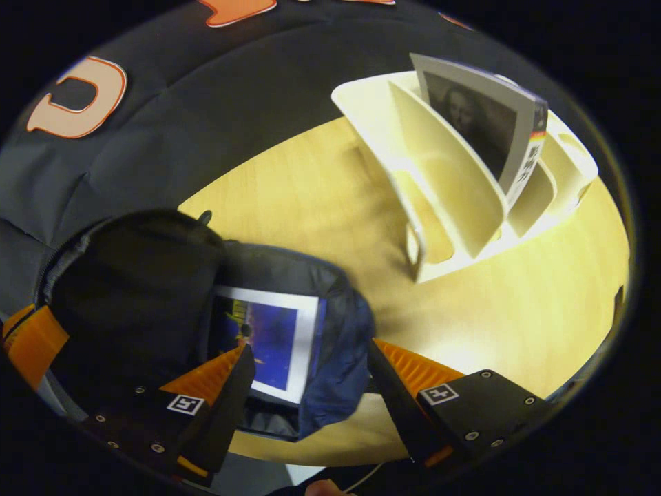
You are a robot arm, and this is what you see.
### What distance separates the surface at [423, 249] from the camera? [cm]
17.6

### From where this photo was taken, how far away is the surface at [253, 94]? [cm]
31.1

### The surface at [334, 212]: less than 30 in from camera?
yes

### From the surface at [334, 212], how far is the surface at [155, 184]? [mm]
476

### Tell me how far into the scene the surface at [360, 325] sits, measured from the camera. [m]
0.266

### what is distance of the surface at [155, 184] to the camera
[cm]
41.8

